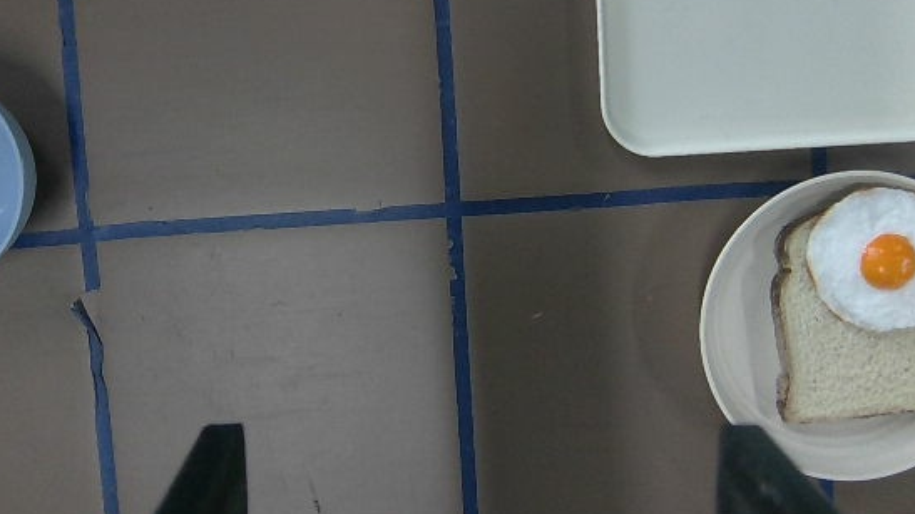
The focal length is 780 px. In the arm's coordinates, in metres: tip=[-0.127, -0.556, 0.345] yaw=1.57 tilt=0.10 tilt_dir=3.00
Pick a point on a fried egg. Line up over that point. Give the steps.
Fried egg: at (877, 245)
Where the gripper would land: (433, 243)
Error right in the picture ≈ 0.274 m
Error up in the picture ≈ -0.004 m
Picture right, in the arm's axes = (cos(yaw), sin(yaw)) = (cos(1.57), sin(1.57)) = (0.001, 1.000)
Picture up, in the arm's axes = (-sin(yaw), cos(yaw)) = (-1.000, 0.001)
Move = error right × picture right + error up × picture up = 0.274 × (0.001, 1.000) + (-0.004) × (-1.000, 0.001) = (0.004, 0.274) m
Target = tip + move = (-0.127, -0.556) + (0.004, 0.274) = (-0.123, -0.282) m
Length of the move = √(0.004² + 0.274²) = 0.274 m
Lined up already (within 0.02 m)? 0.274 ≥ 0.02, so no
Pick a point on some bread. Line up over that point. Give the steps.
Bread: at (843, 370)
Where the gripper would land: (433, 243)
Error right in the picture ≈ 0.258 m
Error up in the picture ≈ -0.085 m
Picture right, in the arm's axes = (cos(yaw), sin(yaw)) = (cos(1.57), sin(1.57)) = (0.001, 1.000)
Picture up, in the arm's axes = (-sin(yaw), cos(yaw)) = (-1.000, 0.001)
Move = error right × picture right + error up × picture up = 0.258 × (0.001, 1.000) + (-0.085) × (-1.000, 0.001) = (0.085, 0.258) m
Target = tip + move = (-0.127, -0.556) + (0.085, 0.258) = (-0.042, -0.298) m
Length of the move = √(0.085² + 0.258²) = 0.272 m
Lined up already (within 0.02 m)? 0.272 ≥ 0.02, so no
